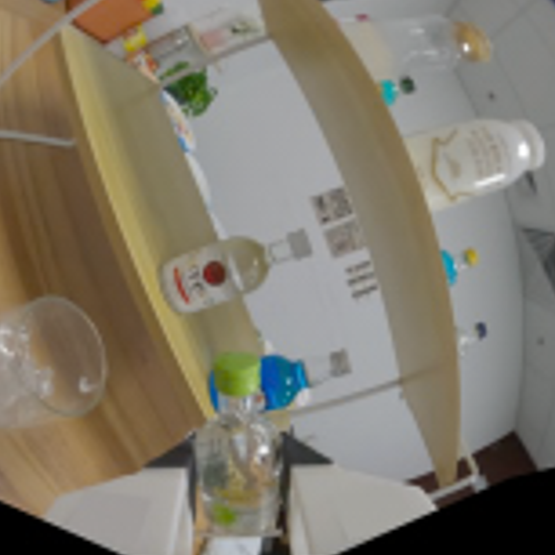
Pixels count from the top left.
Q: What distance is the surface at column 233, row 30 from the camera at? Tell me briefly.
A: Close to 1087 mm.
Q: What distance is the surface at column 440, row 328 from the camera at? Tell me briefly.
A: Close to 170 mm.
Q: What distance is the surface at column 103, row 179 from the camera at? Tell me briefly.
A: Close to 167 mm.
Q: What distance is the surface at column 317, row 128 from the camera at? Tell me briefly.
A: Close to 1850 mm.
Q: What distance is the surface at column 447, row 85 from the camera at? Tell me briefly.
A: Close to 1699 mm.
